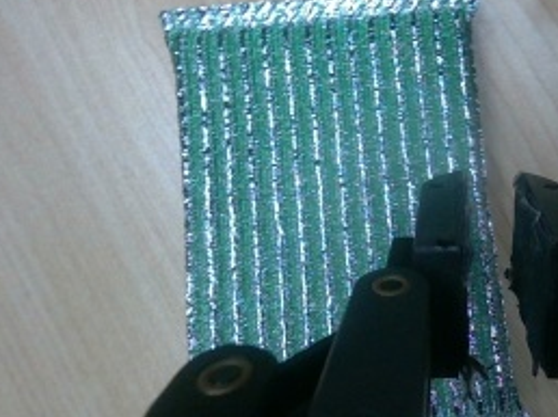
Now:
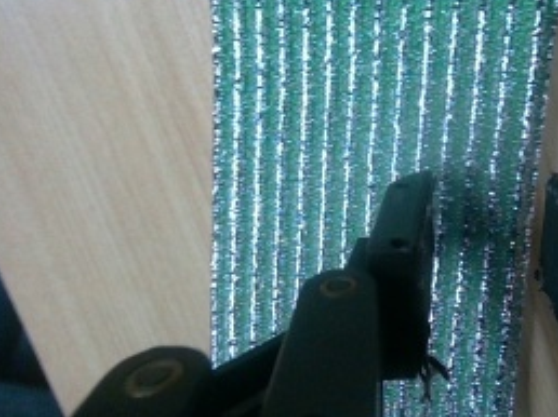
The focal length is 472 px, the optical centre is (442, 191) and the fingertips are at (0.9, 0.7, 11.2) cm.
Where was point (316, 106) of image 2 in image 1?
[283, 125]
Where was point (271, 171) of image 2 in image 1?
[244, 191]
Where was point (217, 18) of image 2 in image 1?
[180, 66]
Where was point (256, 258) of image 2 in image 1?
[235, 279]
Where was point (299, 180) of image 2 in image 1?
[273, 193]
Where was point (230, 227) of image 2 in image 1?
[206, 253]
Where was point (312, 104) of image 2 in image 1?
[278, 123]
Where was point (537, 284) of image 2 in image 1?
[507, 283]
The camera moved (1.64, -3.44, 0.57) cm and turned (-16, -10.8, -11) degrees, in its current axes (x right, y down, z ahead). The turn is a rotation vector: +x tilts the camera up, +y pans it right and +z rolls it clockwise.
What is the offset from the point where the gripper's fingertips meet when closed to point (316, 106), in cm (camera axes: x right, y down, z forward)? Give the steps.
Same point in image 1: (283, 125)
Lens distortion: small
With the camera's turn undone = (283, 125) rotated by (16, 10.8, 11) degrees = (397, -35)
Disparity in y = -35 - 106 = -141 px
Pixels from centre = -35 - 191 = -226 px
Depth = (focal length × move down - pixels from centre × move ahead) / disparity = (472 × (-3.44) - (-226) × 0.57) / (-141) = (-1623.68 - (-128.82)) / (-141) = -1494.86 / (-141) = 10.6 cm
Right of the camera = (x - centre x) × depth / focal length = (316 - 442) × 10.6 / 472 = -2.8 cm
Down from the camera = (y - centre y) × depth / focal length = (106 - 191) × 10.6 / 472 = -1.9 cm
From the fingertips = (right, down, depth) - fingertips = (-2.8, -1.9, 10.6) - (0.9, 0.7, 11.2) = (-3.7, -2.6, -0.6) cm
Is that point where the fingertips would close? no
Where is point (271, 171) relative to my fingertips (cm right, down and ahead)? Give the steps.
Same point in image 1: (244, 191)
Lens distortion: small
With the camera's turn undone = (244, 191) rotated by (16, 10.8, 11) degrees = (351, 30)
Disparity in y = 30 - 171 = -141 px
Pixels from centre = 30 - 191 = -161 px
Depth = (focal length × move down - pixels from centre × move ahead) / disparity = (472 × (-3.44) - (-161) × 0.57) / (-141) = (-1623.68 - (-91.77)) / (-141) = -1531.91 / (-141) = 10.9 cm
Right of the camera = (x - centre x) × depth / focal length = (271 - 442) × 10.9 / 472 = -3.9 cm
Down from the camera = (y - centre y) × depth / focal length = (171 - 191) × 10.9 / 472 = -0.5 cm
From the fingertips = (right, down, depth) - fingertips = (-3.9, -0.5, 10.9) - (0.9, 0.7, 11.2) = (-4.8, -1.2, -0.3) cm
Is that point where the fingertips would close? maybe
